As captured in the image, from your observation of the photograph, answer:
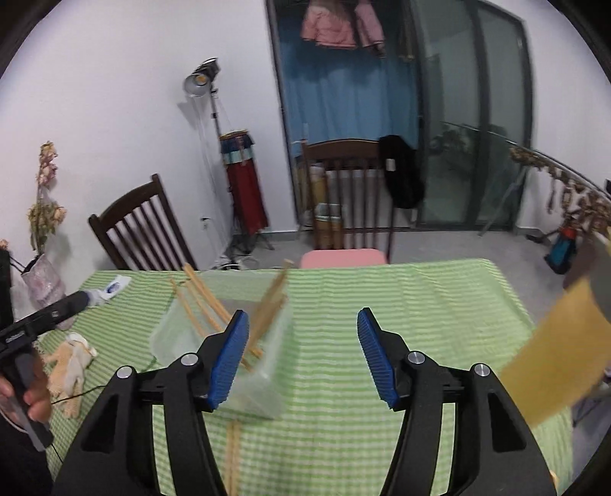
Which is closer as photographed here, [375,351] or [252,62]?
[375,351]

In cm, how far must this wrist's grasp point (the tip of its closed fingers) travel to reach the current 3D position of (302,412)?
25.1

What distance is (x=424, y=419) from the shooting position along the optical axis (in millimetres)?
48

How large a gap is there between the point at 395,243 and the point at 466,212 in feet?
2.92

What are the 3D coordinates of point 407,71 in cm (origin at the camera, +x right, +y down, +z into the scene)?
(119.1, -209.1, 191.6)

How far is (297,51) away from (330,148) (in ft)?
7.30

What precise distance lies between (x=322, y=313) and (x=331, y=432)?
228 mm

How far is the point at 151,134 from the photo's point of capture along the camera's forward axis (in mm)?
979

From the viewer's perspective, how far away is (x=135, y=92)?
0.77m

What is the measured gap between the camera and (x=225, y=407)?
11.67 inches

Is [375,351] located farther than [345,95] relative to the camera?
No

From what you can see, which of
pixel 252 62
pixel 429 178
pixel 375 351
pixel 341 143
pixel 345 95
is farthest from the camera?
pixel 345 95

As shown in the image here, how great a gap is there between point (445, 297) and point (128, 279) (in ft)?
2.86

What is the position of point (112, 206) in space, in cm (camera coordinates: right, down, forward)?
(-69.2, -16.7, 63.1)

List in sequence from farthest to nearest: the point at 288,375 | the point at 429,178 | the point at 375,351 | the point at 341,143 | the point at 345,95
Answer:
the point at 345,95 → the point at 429,178 → the point at 341,143 → the point at 288,375 → the point at 375,351

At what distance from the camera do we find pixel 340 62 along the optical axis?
2043 millimetres

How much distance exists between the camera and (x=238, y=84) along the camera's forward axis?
1285mm

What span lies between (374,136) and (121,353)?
3.08 meters

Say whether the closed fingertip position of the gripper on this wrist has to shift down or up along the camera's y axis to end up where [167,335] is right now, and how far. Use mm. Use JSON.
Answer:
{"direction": "down", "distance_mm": 62}

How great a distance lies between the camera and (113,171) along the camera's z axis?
29.96 inches

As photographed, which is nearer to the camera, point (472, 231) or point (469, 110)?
point (469, 110)

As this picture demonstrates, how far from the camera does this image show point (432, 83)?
51.08 inches

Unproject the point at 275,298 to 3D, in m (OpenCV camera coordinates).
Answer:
(-0.032, 0.052, 0.260)

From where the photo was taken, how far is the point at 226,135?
4.474 feet

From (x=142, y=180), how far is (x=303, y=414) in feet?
4.06

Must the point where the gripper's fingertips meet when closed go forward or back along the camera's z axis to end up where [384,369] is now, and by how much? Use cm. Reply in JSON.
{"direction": "back", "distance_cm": 5.3}

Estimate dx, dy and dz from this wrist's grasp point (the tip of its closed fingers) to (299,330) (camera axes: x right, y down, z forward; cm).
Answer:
(-0.8, 10.6, 28.5)
